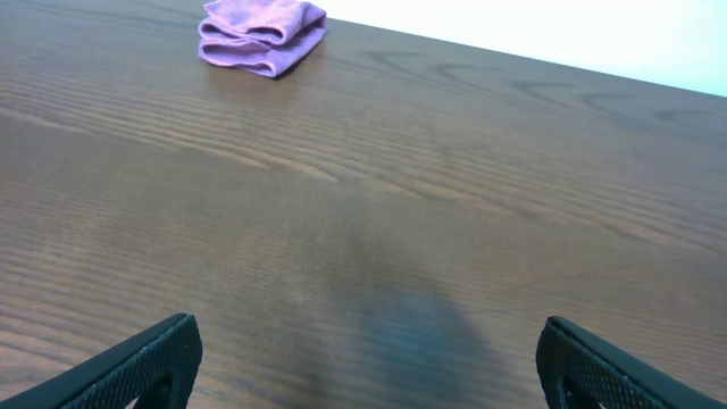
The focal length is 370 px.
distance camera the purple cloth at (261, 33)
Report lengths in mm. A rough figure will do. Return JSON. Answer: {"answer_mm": 404}
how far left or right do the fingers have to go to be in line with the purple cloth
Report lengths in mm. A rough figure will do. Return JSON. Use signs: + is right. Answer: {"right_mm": -115}
